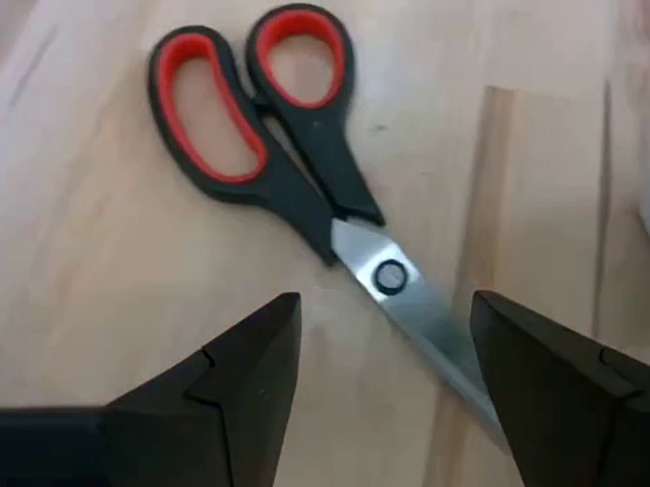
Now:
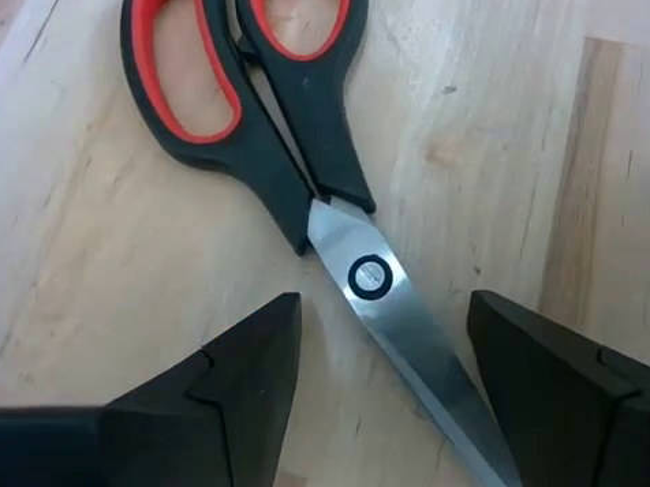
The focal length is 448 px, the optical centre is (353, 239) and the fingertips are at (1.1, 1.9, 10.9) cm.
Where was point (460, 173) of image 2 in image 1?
[390, 195]
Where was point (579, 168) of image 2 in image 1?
[483, 192]
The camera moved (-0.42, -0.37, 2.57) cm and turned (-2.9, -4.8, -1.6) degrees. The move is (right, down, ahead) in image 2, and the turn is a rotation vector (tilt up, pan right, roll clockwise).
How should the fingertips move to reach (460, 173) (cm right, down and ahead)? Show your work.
In image 1: (390, 195)
Lens distortion: small
Corrected for the turn = (390, 195) rotated by (2.9, 4.8, 1.6) degrees = (430, 173)
Disparity in x = 430 - 460 = -30 px
Pixels from centre = 430 - 353 = 77 px
Depth = (focal length × move right - pixels from centre × move ahead) / disparity = (448 × (-0.42) - 77 × 2.57) / (-30) = (-188.16 - 197.89) / (-30) = -386.05 / (-30) = 12.9 cm
Right of the camera = (x - centre x) × depth / focal length = (460 - 353) × 12.9 / 448 = 3.1 cm
Down from the camera = (y - centre y) × depth / focal length = (173 - 239) × 12.9 / 448 = -1.9 cm
From the fingertips = (right, down, depth) - fingertips = (3.1, -1.9, 12.9) - (1.1, 1.9, 10.9) = (2.0, -3.8, 2.0) cm
Is that point where the fingertips would close? no
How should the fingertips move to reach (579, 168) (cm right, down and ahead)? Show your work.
In image 1: (483, 192)
Lens distortion: small
Corrected for the turn = (483, 192) rotated by (2.9, 4.8, 1.6) degrees = (527, 172)
Disparity in x = 527 - 579 = -52 px
Pixels from centre = 527 - 353 = 174 px
Depth = (focal length × move right - pixels from centre × move ahead) / disparity = (448 × (-0.42) - 174 × 2.57) / (-52) = (-188.16 - 447.18) / (-52) = -635.34 / (-52) = 12.2 cm
Right of the camera = (x - centre x) × depth / focal length = (579 - 353) × 12.2 / 448 = 6.2 cm
Down from the camera = (y - centre y) × depth / focal length = (168 - 239) × 12.2 / 448 = -1.9 cm
From the fingertips = (right, down, depth) - fingertips = (6.2, -1.9, 12.2) - (1.1, 1.9, 10.9) = (5.1, -3.8, 1.3) cm
Is that point where the fingertips would close? no
